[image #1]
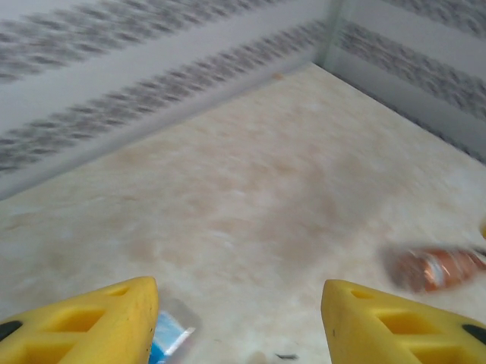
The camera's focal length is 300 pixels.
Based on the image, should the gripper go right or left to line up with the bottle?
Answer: right
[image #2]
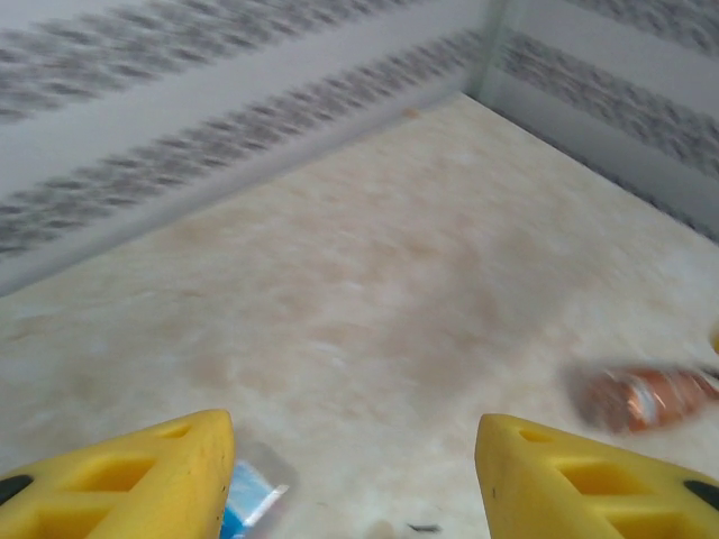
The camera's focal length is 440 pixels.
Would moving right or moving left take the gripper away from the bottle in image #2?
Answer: left
